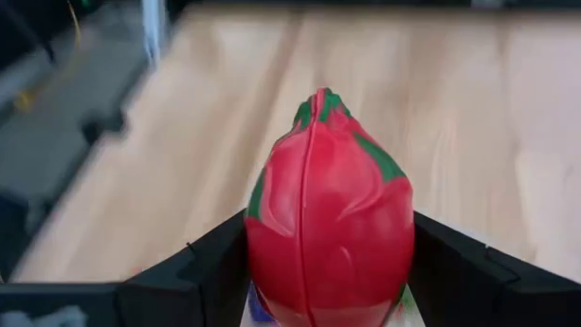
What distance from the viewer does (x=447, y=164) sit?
0.899 feet

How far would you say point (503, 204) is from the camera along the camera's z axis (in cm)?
24.7

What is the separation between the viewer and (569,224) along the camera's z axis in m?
0.232

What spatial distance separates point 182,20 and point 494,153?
1.466 ft

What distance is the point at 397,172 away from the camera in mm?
77

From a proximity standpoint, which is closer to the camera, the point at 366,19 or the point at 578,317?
the point at 578,317

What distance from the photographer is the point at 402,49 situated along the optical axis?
0.365 metres

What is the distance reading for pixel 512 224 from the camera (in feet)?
0.781

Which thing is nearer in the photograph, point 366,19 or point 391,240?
point 391,240

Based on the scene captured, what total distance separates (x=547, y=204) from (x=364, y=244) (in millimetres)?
258

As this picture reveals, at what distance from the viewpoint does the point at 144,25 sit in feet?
1.391

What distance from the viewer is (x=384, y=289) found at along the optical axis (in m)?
0.074

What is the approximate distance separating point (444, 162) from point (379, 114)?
0.262ft

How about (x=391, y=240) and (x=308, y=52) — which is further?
(x=308, y=52)

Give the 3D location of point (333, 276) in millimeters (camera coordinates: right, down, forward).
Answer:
(10, 26, 70)

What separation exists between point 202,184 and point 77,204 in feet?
0.423

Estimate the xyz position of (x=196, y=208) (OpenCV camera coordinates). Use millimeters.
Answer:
(-87, 42, 284)

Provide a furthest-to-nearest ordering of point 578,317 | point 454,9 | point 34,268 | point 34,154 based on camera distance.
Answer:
point 454,9
point 34,154
point 34,268
point 578,317

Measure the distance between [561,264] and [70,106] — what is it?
20.79 inches

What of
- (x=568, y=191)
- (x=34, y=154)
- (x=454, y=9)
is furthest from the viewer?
(x=454, y=9)

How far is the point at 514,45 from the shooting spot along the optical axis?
345mm

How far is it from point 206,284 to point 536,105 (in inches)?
14.15

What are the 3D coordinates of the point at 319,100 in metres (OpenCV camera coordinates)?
(0.008, -0.017, 0.083)
